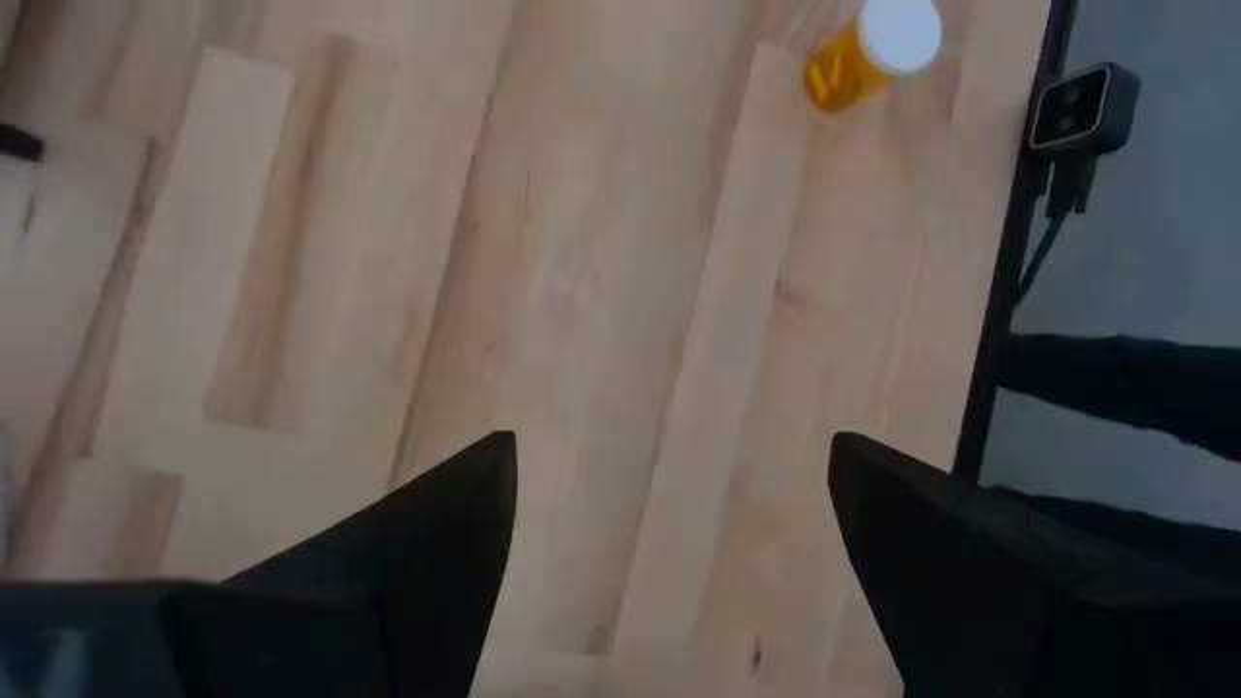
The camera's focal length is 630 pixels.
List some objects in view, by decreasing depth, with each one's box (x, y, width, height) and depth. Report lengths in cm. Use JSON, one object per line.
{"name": "black plastic object", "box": [1028, 62, 112, 93], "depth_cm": 36.6}
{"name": "orange pill bottle", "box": [803, 0, 139, 112], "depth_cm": 31.3}

